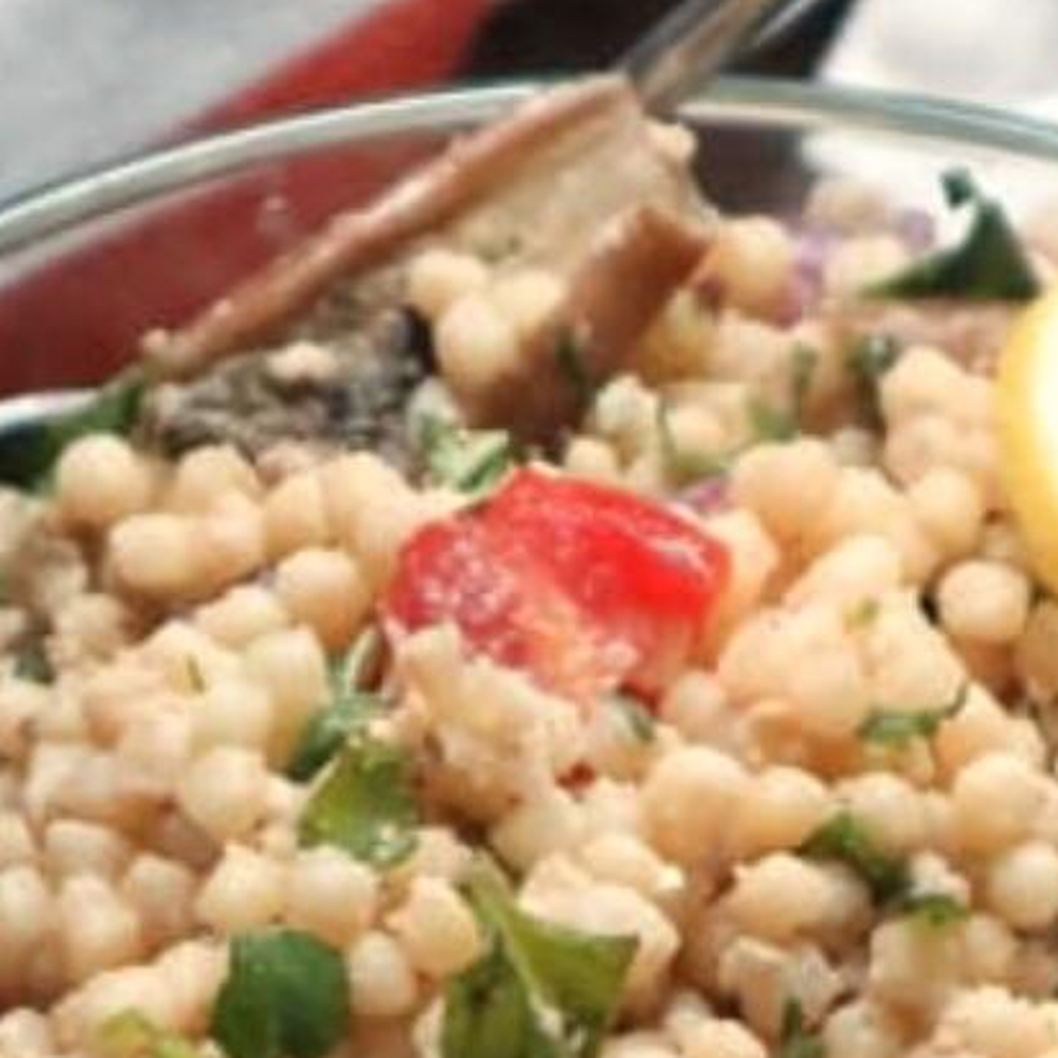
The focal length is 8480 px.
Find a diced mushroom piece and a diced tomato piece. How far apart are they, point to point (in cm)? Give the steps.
Diced mushroom piece: pixel (486, 206), depth ~ 55.5 cm
Diced tomato piece: pixel (566, 579), depth ~ 52.4 cm
Difference across the image ~ 2.7 cm
Depth difference = 55.5 - 52.4 = 3.1 cm
Total distance = sqrt(difference across the image**2 + depth difference**2) = sqrt(2.7**2 + 3.1**2) = 4.1 cm
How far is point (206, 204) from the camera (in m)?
0.58
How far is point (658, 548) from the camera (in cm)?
52.6
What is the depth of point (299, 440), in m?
0.55
